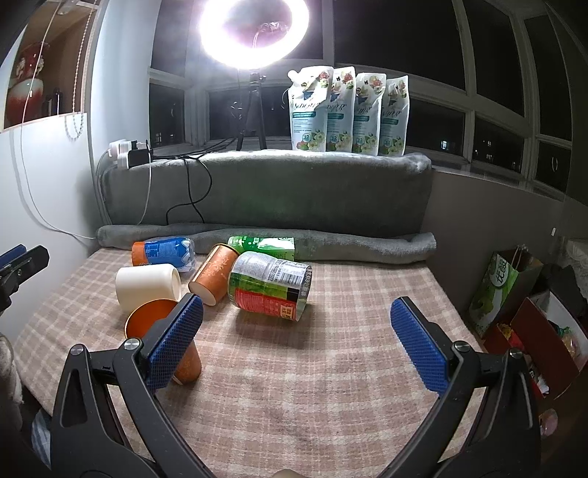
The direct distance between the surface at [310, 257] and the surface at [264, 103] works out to 976 mm.
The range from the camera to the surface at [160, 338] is 68 mm.
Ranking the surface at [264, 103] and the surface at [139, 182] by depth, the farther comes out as the surface at [264, 103].
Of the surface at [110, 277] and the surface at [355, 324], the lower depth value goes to the surface at [355, 324].
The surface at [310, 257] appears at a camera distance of 431 mm.
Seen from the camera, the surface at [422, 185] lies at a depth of 405 mm.
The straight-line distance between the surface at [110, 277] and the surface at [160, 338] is 439 mm.
